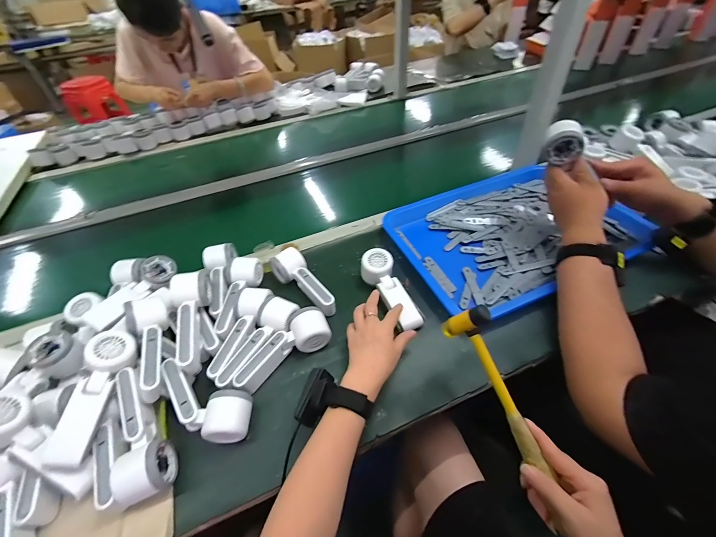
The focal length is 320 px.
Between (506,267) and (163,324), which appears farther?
(506,267)

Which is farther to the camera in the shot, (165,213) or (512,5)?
(512,5)

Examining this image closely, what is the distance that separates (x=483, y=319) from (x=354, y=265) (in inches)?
12.69

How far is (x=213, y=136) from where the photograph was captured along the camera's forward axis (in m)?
1.21

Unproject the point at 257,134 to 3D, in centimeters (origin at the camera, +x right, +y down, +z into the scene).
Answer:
(-40.0, -53.2, 126.5)

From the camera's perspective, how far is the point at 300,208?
190.0 centimetres

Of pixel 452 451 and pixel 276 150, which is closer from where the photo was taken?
pixel 452 451

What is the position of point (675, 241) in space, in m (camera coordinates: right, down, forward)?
(0.564, -0.047, 0.566)

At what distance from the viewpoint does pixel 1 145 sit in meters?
1.11

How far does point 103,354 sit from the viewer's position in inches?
17.43

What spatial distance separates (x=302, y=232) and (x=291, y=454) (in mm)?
1613

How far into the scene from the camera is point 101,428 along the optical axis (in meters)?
0.42

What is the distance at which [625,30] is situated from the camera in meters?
1.45

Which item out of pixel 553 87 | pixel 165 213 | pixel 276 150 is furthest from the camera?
pixel 165 213

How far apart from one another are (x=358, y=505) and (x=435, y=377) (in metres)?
0.67

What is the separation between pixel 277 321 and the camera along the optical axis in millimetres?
532

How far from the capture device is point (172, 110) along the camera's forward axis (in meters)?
1.22

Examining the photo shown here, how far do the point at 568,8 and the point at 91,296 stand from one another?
3.349 feet

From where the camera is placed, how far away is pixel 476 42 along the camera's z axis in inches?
78.58

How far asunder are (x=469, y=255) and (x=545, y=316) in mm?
183

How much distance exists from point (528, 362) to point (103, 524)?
60.7cm

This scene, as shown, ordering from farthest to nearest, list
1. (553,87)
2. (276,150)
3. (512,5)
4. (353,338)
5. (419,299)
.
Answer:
(512,5), (276,150), (553,87), (419,299), (353,338)

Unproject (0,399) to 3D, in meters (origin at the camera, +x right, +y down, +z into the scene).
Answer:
(-0.443, 0.162, 0.394)
